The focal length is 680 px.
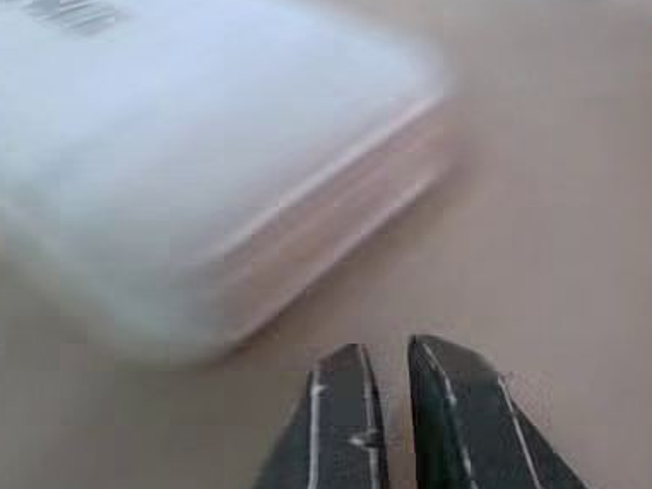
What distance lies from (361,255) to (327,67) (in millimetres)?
38

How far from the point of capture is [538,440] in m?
0.070

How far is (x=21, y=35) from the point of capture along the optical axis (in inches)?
5.73

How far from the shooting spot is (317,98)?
0.417 feet

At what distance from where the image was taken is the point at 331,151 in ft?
0.391

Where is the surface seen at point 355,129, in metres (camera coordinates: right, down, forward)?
(0.005, -0.021, 0.123)

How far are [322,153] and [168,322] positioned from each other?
39 millimetres

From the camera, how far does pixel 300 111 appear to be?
0.124 metres

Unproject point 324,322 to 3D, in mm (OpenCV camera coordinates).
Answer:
(0, 14, 123)

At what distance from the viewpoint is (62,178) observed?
111 mm

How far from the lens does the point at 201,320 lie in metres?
0.112

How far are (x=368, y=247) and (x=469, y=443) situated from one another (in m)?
0.076

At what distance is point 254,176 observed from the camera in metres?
0.113

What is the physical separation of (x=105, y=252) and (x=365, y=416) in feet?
0.174

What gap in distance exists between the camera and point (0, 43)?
0.471 feet

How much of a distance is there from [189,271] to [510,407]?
0.052 m

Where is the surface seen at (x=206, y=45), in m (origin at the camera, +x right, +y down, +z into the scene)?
(-0.024, -0.041, 0.140)

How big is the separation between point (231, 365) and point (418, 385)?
0.045 metres

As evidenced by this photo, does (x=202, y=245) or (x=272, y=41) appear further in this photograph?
(x=272, y=41)
